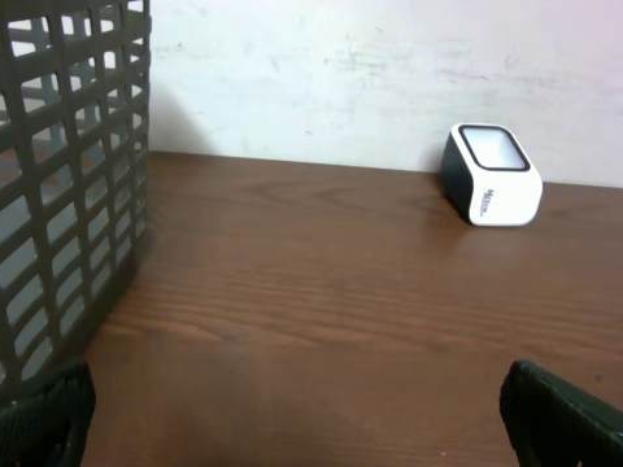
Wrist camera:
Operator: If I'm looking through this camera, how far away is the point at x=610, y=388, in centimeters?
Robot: 31 centimeters
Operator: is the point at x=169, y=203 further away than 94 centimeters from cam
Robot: no
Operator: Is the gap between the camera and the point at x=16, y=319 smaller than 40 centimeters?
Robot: yes
